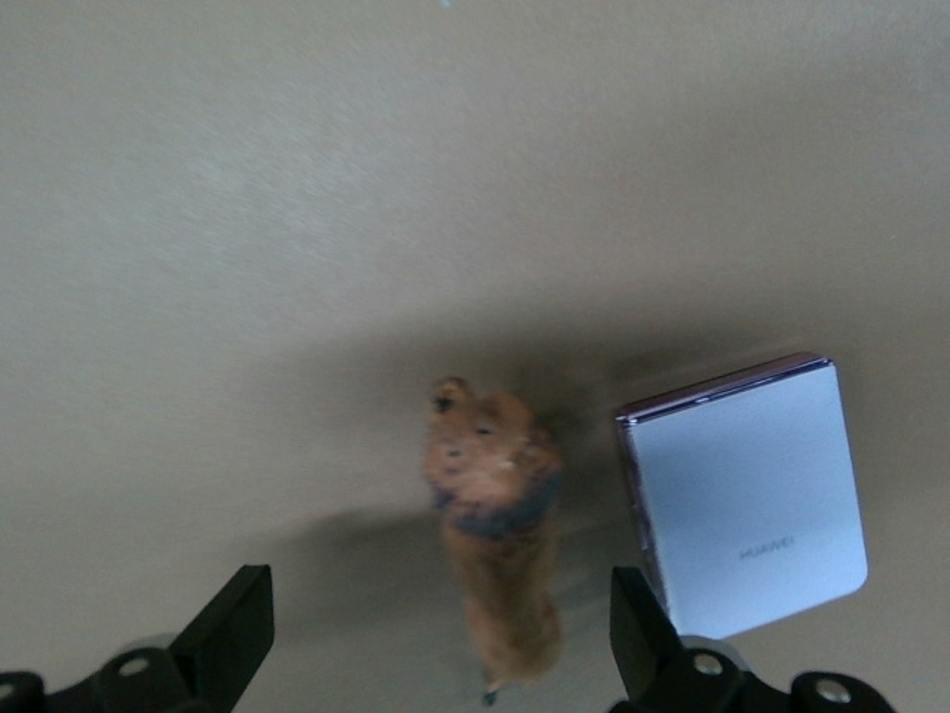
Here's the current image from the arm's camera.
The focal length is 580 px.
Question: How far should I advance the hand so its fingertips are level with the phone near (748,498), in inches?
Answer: around 1.3 in

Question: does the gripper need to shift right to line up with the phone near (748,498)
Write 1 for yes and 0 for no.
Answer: 1

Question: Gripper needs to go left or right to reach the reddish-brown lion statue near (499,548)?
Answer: right

